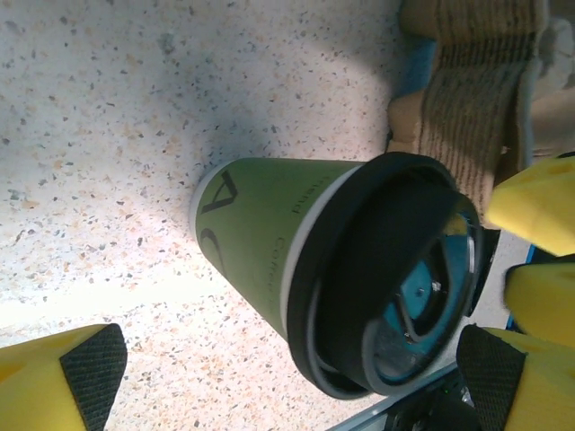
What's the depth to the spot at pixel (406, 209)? 9.7 centimeters
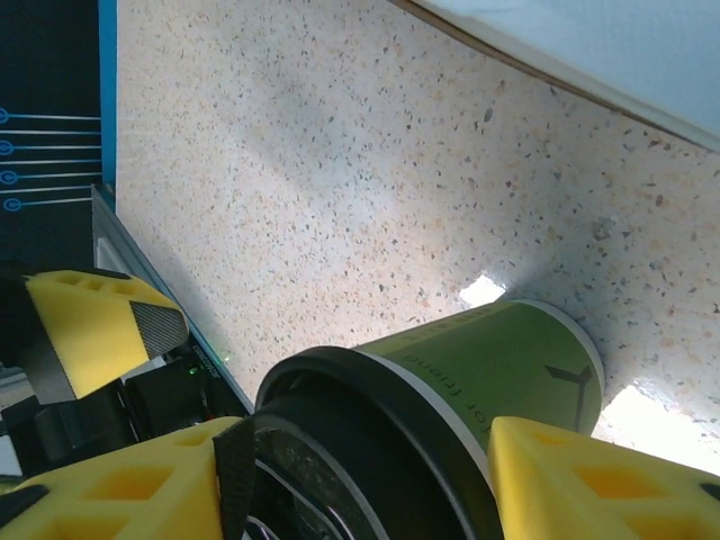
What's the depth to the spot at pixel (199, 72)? 32.8 centimeters
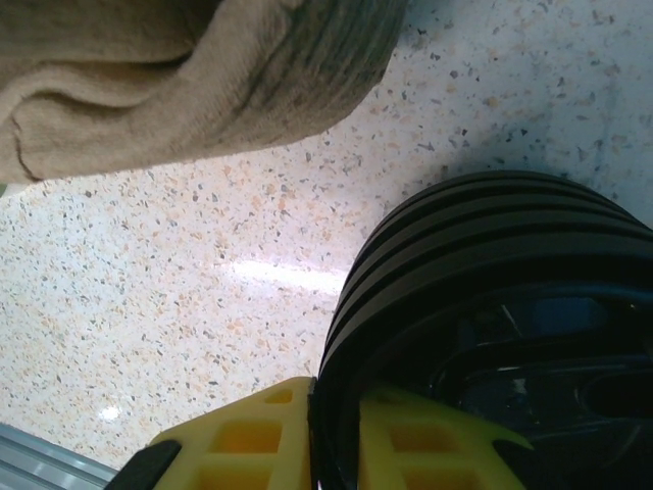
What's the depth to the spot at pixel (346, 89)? 7.4 centimeters
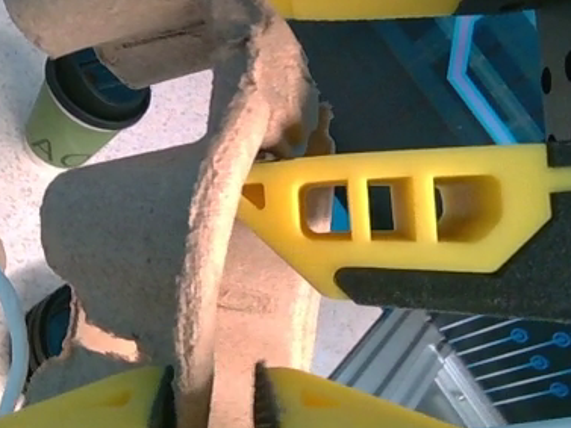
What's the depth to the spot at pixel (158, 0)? 9.4 centimeters
